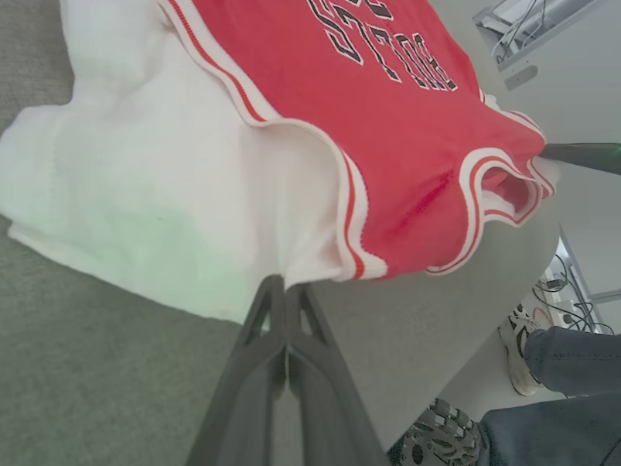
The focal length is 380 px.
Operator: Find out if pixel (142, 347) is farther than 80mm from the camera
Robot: Yes
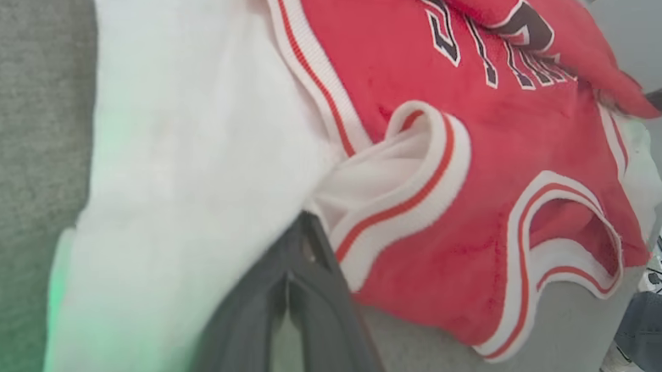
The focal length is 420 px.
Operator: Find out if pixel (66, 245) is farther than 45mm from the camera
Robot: Yes
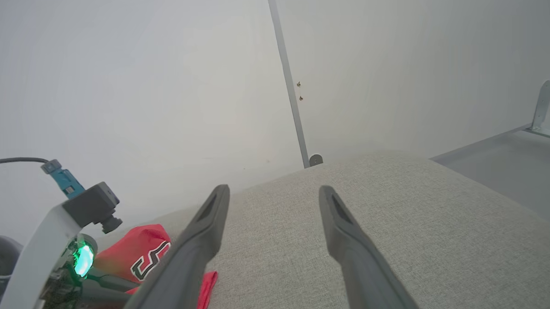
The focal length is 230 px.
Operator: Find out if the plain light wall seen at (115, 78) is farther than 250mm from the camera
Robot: Yes
